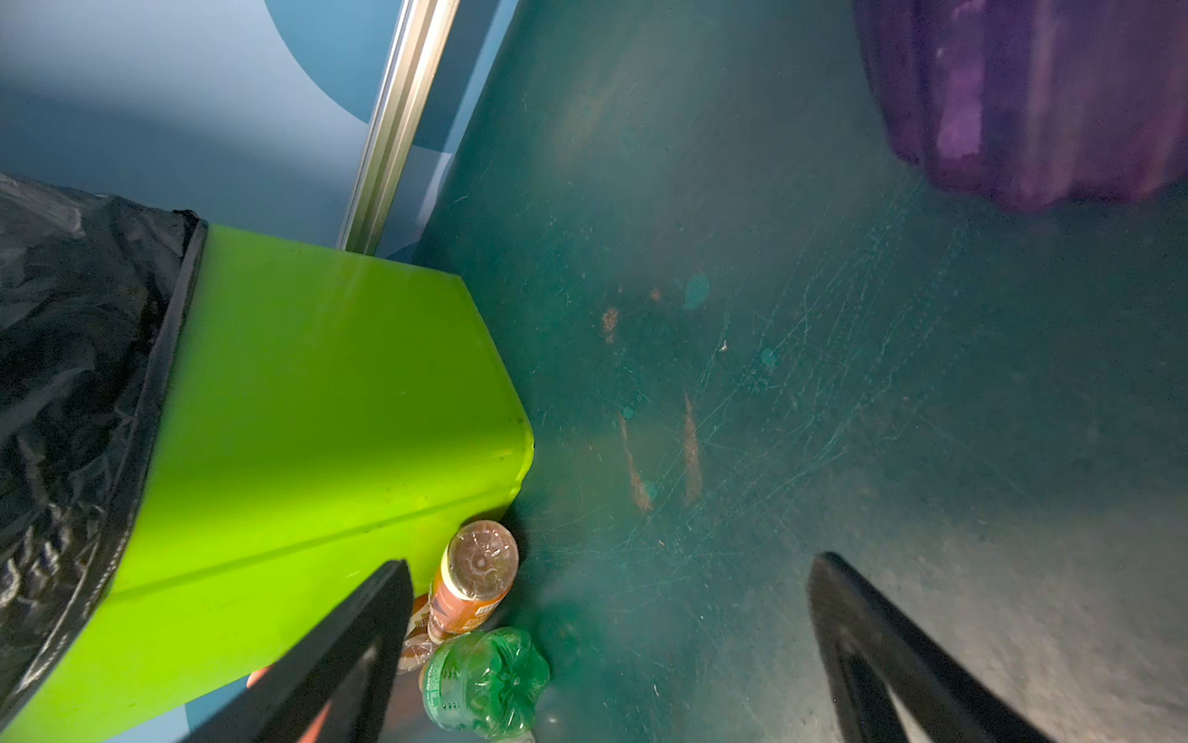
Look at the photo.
### Grasp planning: width of the orange-labelled bottle?
A gripper closing on the orange-labelled bottle needs an opening of about 5.2 centimeters.

### Which is the more faraway one, the purple ribbed vase or the orange-labelled bottle?
Depth comparison of the purple ribbed vase and the orange-labelled bottle: the farther is the orange-labelled bottle.

